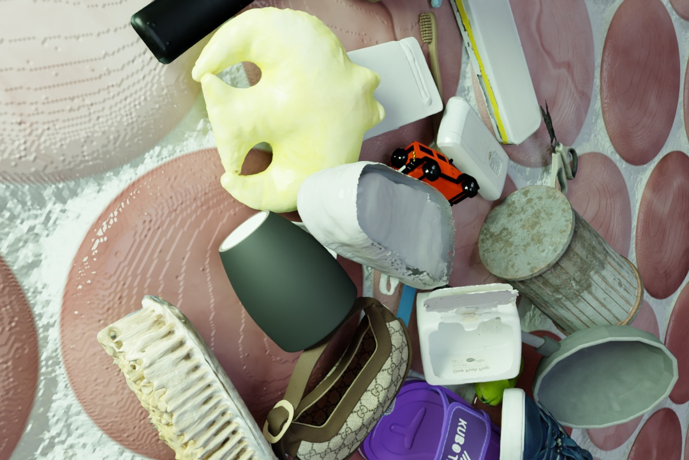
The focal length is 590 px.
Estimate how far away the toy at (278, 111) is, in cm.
48.9
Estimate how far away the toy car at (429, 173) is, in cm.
60.8
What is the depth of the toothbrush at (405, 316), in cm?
61.7
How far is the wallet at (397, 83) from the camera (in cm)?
57.0
